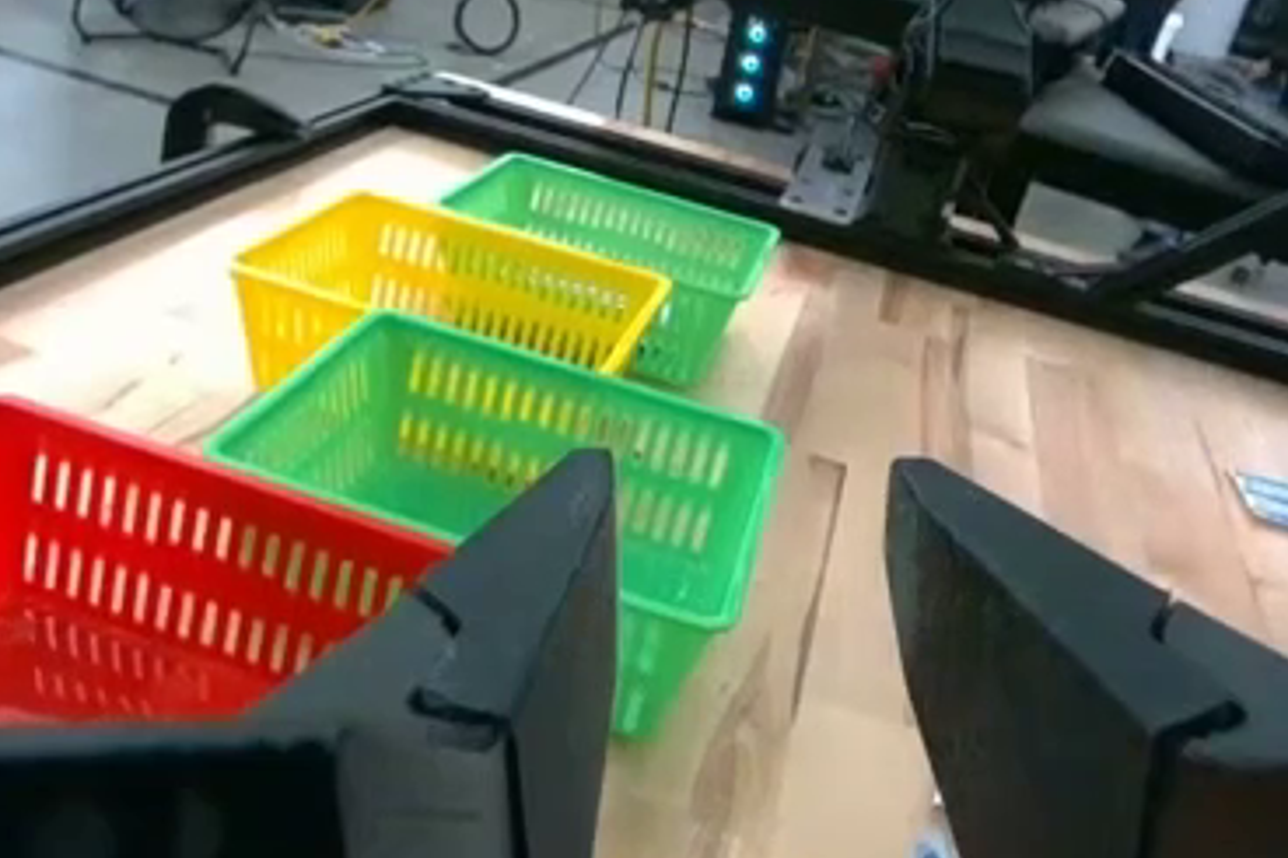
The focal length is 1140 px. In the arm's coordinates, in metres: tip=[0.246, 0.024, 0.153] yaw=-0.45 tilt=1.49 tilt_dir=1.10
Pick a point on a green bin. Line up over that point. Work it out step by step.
Green bin: pixel (421, 418)
Going straight down, the gripper lands: below the image
Offset right in the image ≈ -0.067 m
Offset up in the image ≈ 0.276 m
Image right, in the arm's axes = (cos(yaw), sin(yaw)) = (cos(-0.45), sin(-0.45)) = (0.900, -0.435)
Image up, in the arm's axes = (-sin(yaw), cos(yaw)) = (0.435, 0.900)
Move = offset right × image right + offset up × image up = -0.067 × (0.900, -0.435) + 0.276 × (0.435, 0.900) = (0.060, 0.278) m
Goal = tip + move = (0.246, 0.024) + (0.060, 0.278) = (0.306, 0.302) m
Distance to move = √(0.060² + 0.278²) = 0.284 m
Already lined up (within 0.02 m)? 0.284 ≥ 0.02, so no
